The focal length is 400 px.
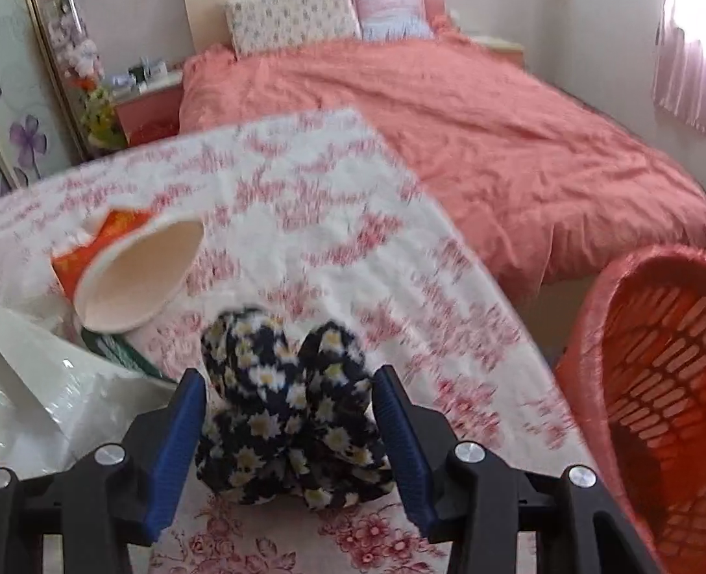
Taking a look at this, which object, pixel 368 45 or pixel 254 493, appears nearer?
pixel 254 493

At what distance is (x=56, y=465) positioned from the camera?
3.55 inches

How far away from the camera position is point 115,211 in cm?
22.6

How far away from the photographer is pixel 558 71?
2.513 meters

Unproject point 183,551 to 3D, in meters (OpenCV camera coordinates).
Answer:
(-0.060, 0.102, 0.118)

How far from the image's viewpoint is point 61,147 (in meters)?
1.749

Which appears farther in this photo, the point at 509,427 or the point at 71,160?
the point at 71,160

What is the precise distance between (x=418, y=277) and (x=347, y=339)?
0.319 feet

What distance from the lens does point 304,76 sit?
1.420 metres

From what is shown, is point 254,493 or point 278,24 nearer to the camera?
point 254,493

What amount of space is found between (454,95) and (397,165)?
1.093 m

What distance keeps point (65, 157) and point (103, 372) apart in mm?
2426

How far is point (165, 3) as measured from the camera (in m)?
1.638

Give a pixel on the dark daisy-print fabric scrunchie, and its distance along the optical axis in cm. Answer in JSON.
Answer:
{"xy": [286, 417], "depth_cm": 11.2}

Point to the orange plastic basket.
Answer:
(695, 443)

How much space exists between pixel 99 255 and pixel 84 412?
10.6 cm

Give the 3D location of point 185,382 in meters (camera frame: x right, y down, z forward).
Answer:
(-0.046, 0.027, 0.102)

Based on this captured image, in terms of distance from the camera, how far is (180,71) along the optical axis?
178.5cm

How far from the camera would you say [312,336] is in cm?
13.7
